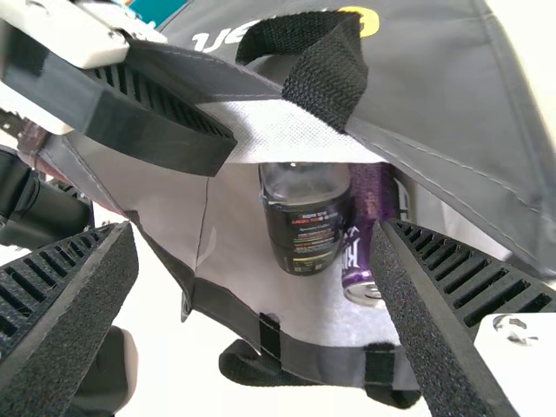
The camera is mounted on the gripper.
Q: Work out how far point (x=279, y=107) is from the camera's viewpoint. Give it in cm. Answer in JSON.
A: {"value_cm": 15.6}
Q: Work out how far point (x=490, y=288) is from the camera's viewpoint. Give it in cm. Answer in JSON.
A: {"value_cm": 7.6}
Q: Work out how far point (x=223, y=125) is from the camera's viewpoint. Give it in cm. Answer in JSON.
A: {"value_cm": 16.3}
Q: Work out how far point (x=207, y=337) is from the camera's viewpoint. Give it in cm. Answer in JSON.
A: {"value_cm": 35.4}
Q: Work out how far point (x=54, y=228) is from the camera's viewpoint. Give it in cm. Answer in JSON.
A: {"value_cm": 46.6}
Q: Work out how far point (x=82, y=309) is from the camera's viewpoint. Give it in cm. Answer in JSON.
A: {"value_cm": 8.0}
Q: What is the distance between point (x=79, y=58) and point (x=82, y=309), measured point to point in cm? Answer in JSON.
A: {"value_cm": 9.2}
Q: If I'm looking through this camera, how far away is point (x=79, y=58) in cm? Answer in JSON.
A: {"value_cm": 12.2}
